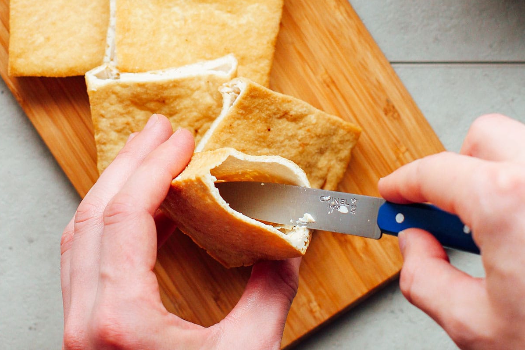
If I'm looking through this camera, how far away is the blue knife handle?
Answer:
471mm
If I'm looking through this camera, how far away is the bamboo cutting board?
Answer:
633mm
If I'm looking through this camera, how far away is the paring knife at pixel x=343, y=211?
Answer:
502mm
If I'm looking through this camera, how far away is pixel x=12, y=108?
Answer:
651mm
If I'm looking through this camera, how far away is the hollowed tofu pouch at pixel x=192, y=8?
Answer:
605mm
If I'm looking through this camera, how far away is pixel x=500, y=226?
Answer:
406mm
